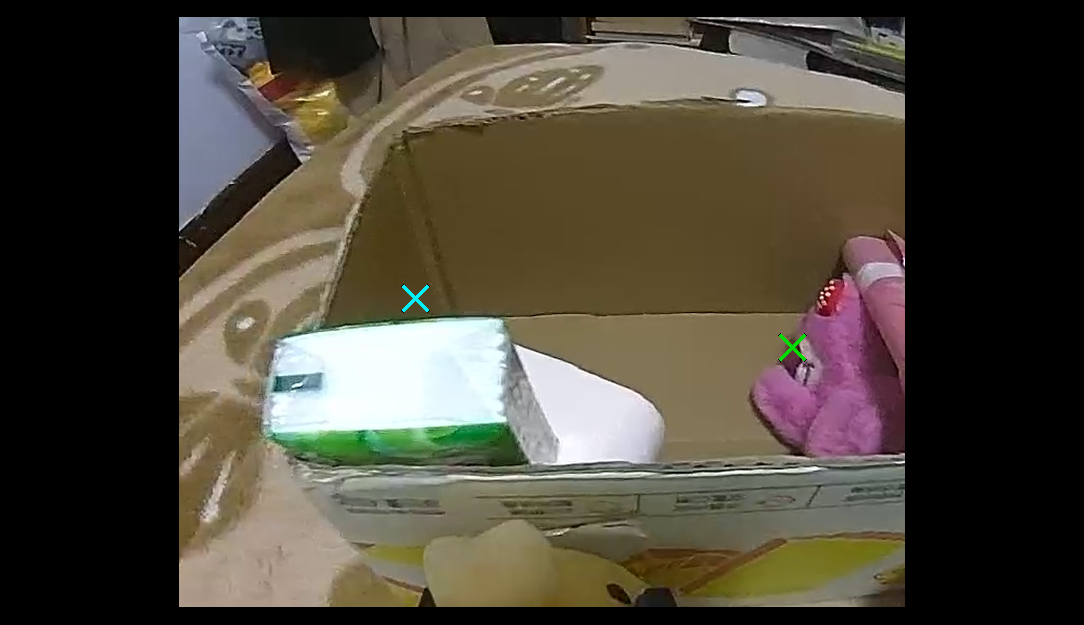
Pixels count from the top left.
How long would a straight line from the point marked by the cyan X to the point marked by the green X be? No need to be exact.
16 cm.

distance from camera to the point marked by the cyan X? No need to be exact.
25 cm.

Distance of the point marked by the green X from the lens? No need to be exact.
27 cm.

